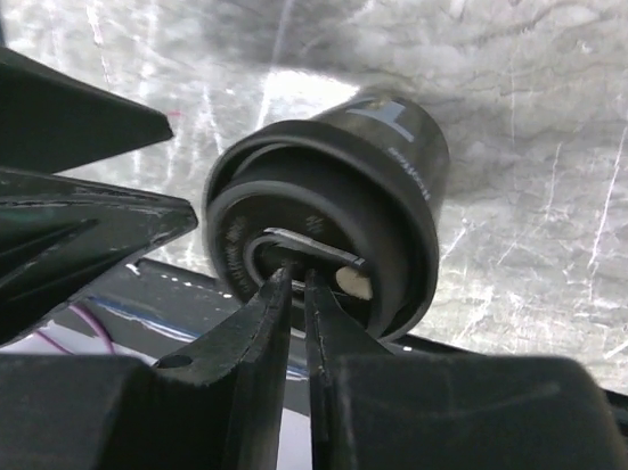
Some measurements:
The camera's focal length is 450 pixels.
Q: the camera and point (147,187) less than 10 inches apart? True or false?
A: False
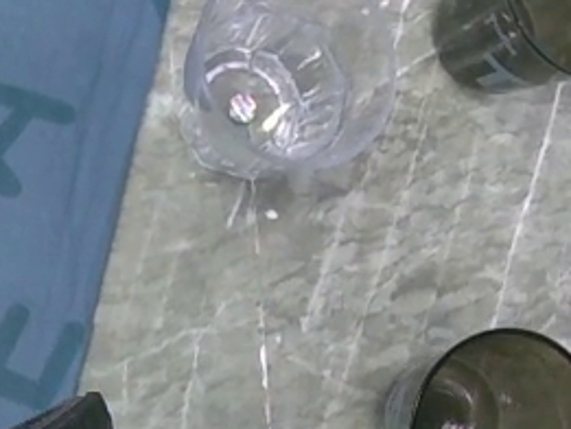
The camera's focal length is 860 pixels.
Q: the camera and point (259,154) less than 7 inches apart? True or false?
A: False
